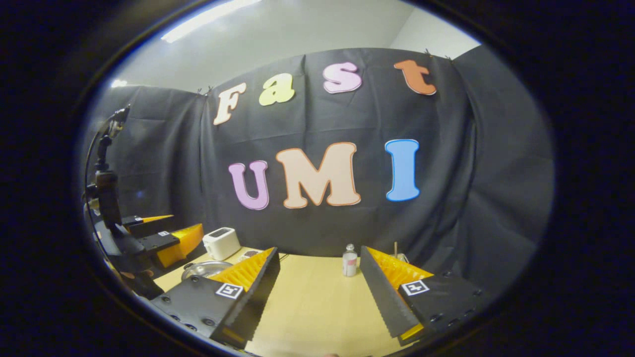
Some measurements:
Point 191,179 has a depth from the camera of 856 millimeters.
In this image, the depth of point 304,109 is roughly 726 millimeters.
In this image, the depth of point 443,123 is roughly 575 millimeters.
In this image, the depth of point 299,223 is roughly 787 millimeters.
